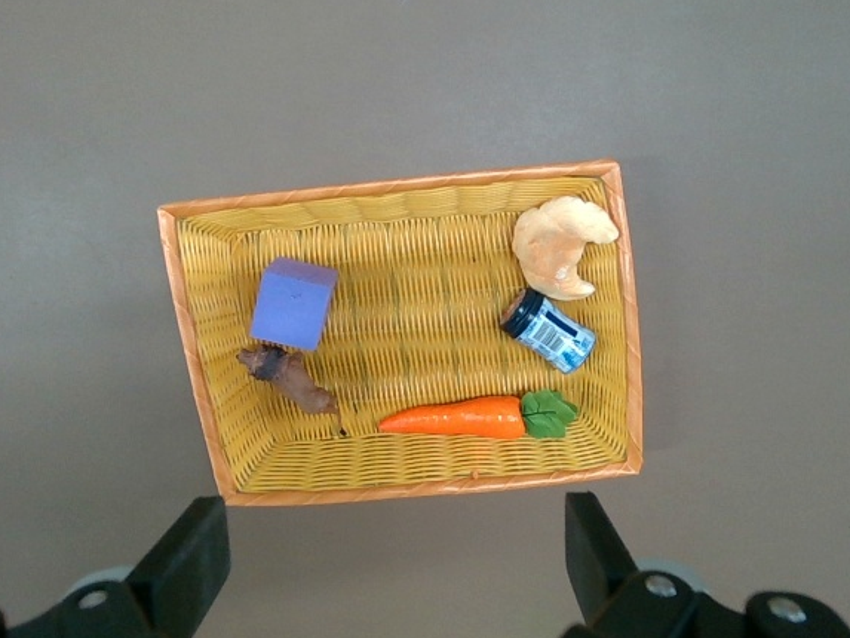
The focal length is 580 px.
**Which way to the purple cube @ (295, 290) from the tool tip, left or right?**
Left

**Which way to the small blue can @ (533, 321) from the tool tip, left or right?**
Right

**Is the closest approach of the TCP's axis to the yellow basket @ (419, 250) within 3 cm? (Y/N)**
N

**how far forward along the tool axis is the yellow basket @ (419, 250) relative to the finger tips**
Roughly 15.5 in

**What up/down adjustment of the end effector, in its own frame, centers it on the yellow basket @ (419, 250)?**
Up by 2.2 in

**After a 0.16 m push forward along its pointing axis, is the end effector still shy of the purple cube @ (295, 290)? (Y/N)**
Y

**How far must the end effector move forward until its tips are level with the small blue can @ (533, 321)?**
Roughly 13.9 in

